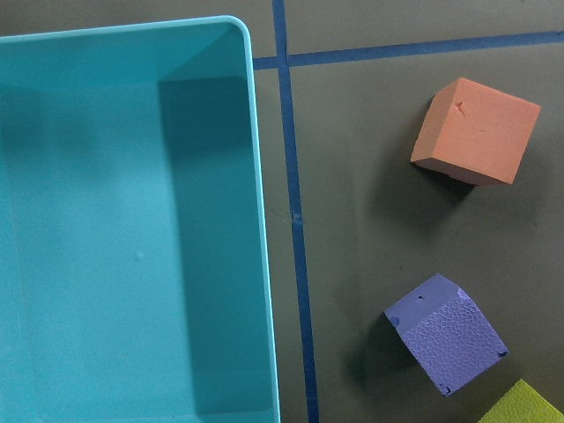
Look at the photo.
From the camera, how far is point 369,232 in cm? 36.2cm
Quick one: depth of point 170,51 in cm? 29.1cm
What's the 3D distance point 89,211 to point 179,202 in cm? 8.1cm
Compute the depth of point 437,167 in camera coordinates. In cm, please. 33.3cm
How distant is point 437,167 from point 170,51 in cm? 22.4cm
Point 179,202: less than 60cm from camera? yes
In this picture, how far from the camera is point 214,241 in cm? 36.4cm
